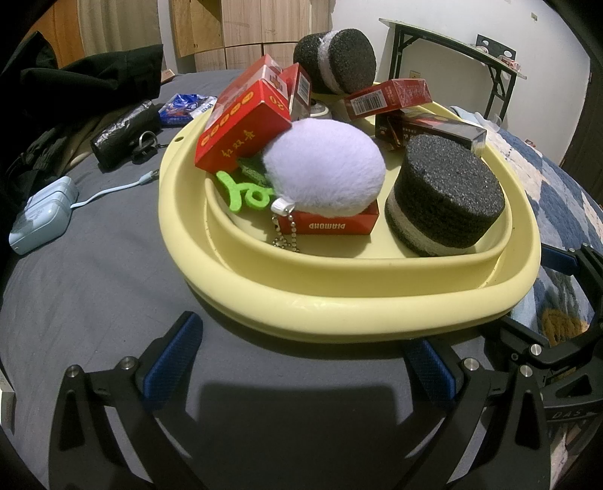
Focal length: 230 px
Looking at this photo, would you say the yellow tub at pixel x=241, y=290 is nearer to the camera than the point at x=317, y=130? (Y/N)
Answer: Y
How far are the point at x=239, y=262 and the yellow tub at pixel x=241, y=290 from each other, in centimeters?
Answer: 2.7 centimeters
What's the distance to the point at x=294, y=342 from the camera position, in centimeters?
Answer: 10.4 centimeters
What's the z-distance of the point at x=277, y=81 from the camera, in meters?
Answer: 0.111 meters
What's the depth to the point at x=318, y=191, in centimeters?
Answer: 9.0 centimeters
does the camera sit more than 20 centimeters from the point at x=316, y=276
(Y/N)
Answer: N
